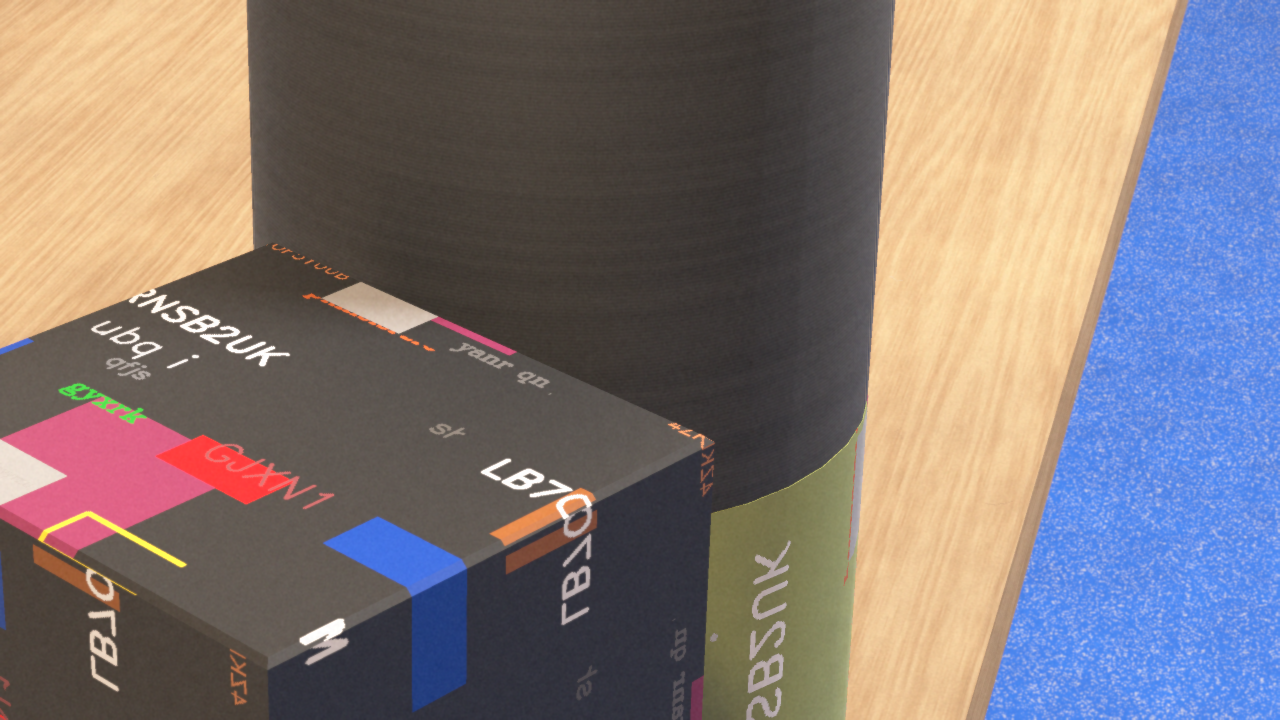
**Question:** Looking at this photo, is the point at (531, 181) farther from the camera than the point at (835, 664)?
A) No
B) Yes
**Answer:** A

**Question:** which is nearer, the point at (756, 614) or the point at (141, 488)
A) the point at (141, 488)
B) the point at (756, 614)
**Answer:** A

**Question:** For this image, determine the depth of the point at (450, 96).
A) 17.2 centimeters
B) 26.0 centimeters
C) 11.4 centimeters
D) 39.3 centimeters
**Answer:** D

**Question:** For this image, determine the depth of the point at (750, 334).
A) 41.4 centimeters
B) 21.6 centimeters
**Answer:** A

**Question:** Along the viewing direction, how far away is the point at (765, 630)?
A) 90.7 centimeters
B) 43.8 centimeters
**Answer:** B

